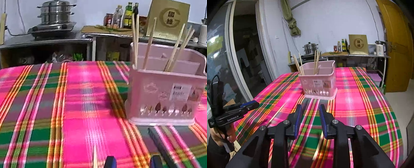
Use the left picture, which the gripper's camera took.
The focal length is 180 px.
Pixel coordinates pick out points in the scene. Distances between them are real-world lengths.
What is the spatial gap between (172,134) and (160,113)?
0.156 feet

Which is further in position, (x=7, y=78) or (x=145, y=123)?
(x=7, y=78)

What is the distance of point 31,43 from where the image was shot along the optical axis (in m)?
1.165

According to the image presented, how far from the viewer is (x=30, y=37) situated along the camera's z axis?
1.307 metres

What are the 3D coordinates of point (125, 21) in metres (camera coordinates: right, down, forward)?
(0.181, -0.583, 1.574)

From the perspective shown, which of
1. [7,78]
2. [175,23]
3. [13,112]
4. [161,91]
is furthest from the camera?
[175,23]

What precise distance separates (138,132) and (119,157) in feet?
0.239

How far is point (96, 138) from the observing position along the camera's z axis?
0.966 ft

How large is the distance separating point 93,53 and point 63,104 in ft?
2.986

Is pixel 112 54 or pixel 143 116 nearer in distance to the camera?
pixel 143 116

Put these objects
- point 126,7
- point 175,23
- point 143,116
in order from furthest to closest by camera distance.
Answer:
point 126,7 → point 175,23 → point 143,116

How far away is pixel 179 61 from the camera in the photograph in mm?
329

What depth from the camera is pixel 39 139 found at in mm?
287

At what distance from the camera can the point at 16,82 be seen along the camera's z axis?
50.3 centimetres

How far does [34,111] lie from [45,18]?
3.622 ft

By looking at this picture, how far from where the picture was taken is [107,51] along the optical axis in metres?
1.583

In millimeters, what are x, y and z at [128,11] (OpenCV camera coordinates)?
(200, -678, 1531)

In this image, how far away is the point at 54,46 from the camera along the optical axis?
134.8 cm

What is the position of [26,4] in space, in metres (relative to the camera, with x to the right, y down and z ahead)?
(-0.750, -0.781, 1.479)

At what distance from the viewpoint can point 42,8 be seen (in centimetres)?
123.9

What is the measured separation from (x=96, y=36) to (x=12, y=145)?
105.2 centimetres

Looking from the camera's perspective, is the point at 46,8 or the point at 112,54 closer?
the point at 46,8

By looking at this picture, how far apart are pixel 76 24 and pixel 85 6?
0.185m
